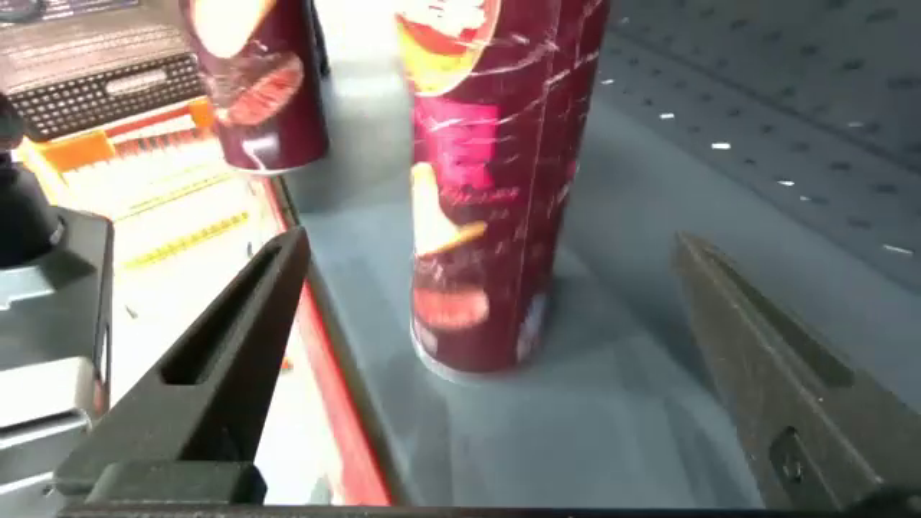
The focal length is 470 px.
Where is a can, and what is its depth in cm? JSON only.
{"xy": [251, 36], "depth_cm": 22.9}
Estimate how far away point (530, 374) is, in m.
0.227
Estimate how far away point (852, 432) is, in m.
0.068
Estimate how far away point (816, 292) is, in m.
0.263
